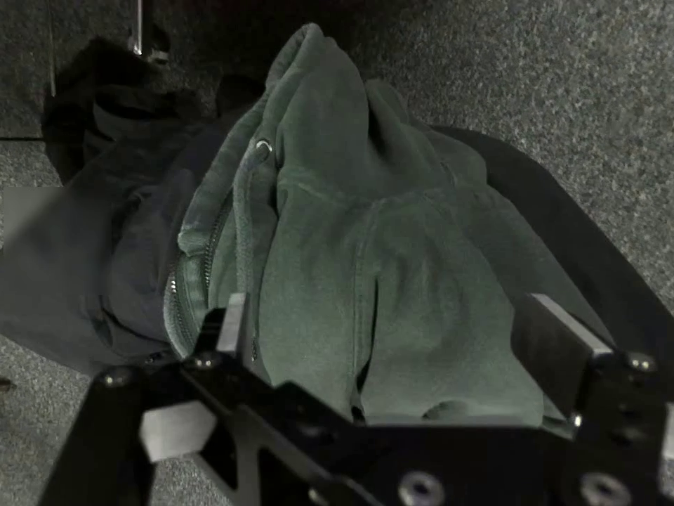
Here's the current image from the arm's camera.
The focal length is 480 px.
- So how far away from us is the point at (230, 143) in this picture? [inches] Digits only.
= 13.1
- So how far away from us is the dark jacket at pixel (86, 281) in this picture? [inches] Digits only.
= 11.5
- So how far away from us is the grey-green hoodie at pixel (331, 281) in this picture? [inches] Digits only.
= 10.3
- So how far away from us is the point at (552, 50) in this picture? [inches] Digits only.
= 35.3
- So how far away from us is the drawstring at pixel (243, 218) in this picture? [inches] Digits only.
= 10.4
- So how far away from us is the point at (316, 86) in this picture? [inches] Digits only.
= 14.2
